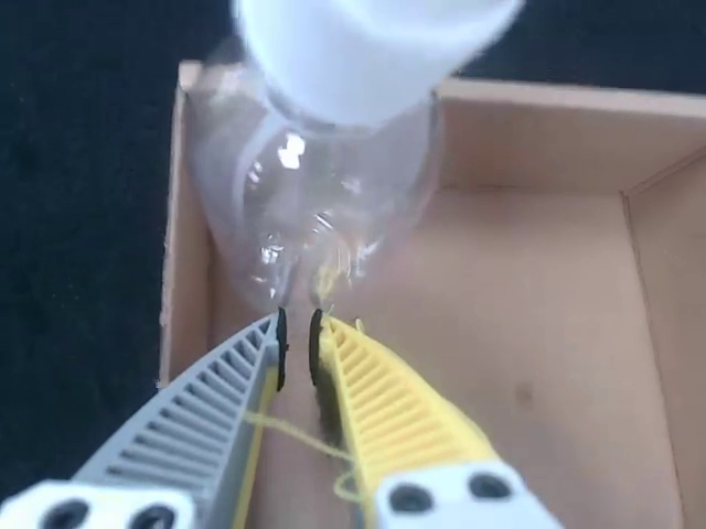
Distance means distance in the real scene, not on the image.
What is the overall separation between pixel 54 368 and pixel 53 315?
0.051 ft

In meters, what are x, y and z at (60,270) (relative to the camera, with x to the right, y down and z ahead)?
(-0.085, 0.004, 0.153)

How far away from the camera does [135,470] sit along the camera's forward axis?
0.081 m

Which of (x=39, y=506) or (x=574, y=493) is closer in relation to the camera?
(x=39, y=506)

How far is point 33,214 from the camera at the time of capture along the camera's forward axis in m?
0.157

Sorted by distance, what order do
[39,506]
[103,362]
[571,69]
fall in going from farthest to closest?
[571,69] > [103,362] > [39,506]

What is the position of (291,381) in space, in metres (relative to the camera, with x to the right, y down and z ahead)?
(-0.015, 0.038, 0.154)

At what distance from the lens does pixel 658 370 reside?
0.170m

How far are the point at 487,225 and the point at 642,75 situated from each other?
0.100m

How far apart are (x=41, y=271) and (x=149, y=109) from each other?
63 millimetres

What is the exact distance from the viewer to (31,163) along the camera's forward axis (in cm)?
16.1

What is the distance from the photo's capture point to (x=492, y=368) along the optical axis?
162mm

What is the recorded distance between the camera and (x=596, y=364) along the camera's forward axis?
16.8 cm

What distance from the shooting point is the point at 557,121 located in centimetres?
14.6

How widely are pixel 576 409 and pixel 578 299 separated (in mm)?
37

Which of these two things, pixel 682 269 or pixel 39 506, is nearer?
pixel 39 506

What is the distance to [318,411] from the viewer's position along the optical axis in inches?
6.02
